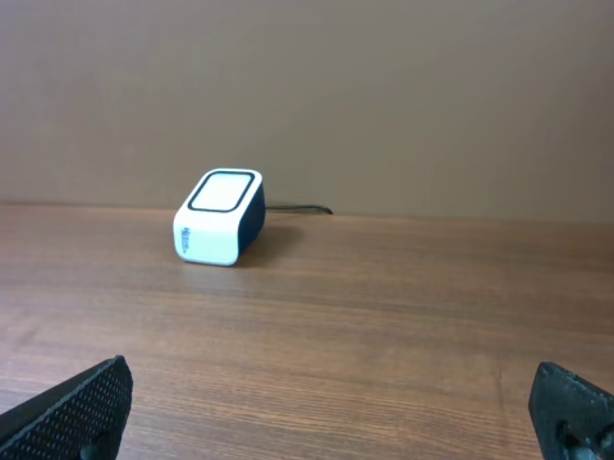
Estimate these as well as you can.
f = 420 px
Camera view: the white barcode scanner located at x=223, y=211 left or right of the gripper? left
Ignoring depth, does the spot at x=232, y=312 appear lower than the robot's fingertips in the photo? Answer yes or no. No.
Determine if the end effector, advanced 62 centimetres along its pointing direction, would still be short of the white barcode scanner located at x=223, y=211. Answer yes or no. No.
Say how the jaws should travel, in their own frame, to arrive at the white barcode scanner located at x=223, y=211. 13.5 centimetres left, 12.0 centimetres down, 39.7 centimetres forward.
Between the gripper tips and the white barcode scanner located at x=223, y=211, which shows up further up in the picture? The white barcode scanner located at x=223, y=211.
